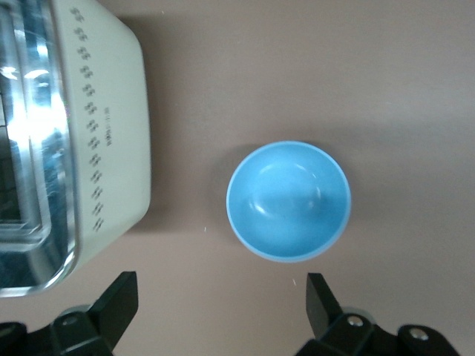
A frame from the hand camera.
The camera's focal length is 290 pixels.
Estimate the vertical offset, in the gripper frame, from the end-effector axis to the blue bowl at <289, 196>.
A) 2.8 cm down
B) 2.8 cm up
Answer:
B) 2.8 cm up
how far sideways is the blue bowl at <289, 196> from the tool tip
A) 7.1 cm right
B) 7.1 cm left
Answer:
A) 7.1 cm right
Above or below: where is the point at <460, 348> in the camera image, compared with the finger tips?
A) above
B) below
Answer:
B) below
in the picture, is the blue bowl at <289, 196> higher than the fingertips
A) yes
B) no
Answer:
A) yes
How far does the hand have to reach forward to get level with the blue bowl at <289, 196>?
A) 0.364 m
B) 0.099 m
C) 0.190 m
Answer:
C) 0.190 m
